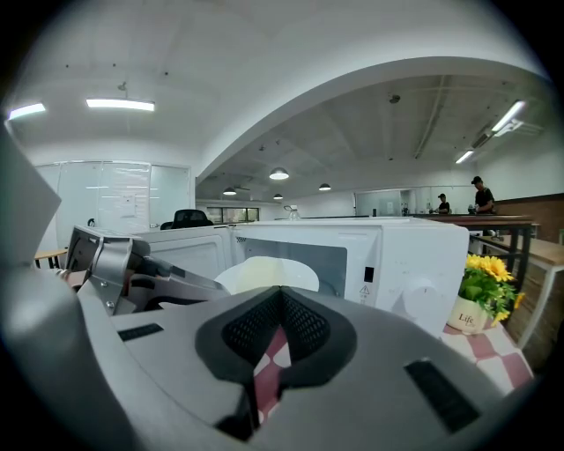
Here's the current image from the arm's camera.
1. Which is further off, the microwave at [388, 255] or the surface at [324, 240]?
The surface at [324, 240] is more distant.
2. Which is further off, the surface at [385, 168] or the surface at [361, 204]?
The surface at [361, 204] is more distant.
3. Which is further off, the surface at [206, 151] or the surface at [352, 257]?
The surface at [206, 151] is more distant.
